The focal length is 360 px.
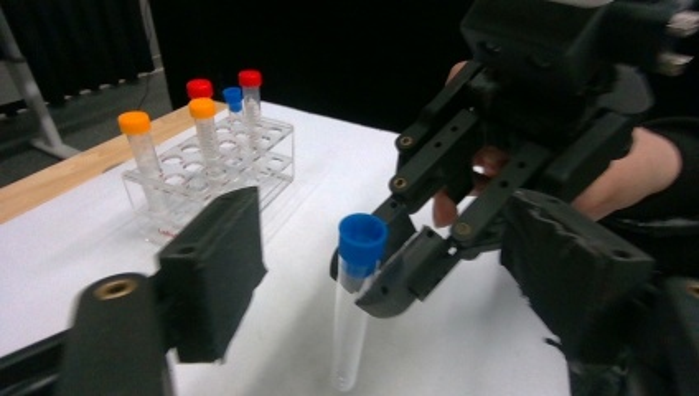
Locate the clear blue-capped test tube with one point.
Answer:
(355, 273)

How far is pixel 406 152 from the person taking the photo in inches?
6.65

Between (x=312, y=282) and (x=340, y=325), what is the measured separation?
0.503 feet

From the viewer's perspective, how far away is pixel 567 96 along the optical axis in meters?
0.138

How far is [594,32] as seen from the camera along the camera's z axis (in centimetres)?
11.5

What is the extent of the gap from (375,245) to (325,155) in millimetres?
376

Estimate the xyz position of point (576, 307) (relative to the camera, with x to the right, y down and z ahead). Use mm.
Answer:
(45, 21, 70)

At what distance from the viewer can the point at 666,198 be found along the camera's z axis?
0.710 ft

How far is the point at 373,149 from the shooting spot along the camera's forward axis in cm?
51.6

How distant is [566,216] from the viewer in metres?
0.079

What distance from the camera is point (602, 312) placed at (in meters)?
0.066

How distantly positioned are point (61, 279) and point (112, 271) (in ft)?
0.121

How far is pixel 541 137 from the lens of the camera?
14.4cm

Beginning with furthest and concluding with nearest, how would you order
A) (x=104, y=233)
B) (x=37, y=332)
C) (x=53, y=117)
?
(x=53, y=117)
(x=104, y=233)
(x=37, y=332)

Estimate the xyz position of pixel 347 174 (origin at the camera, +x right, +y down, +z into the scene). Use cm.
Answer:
(-0.3, -3.1, 45.7)

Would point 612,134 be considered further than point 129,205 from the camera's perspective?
No

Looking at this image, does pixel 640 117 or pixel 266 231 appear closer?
pixel 640 117
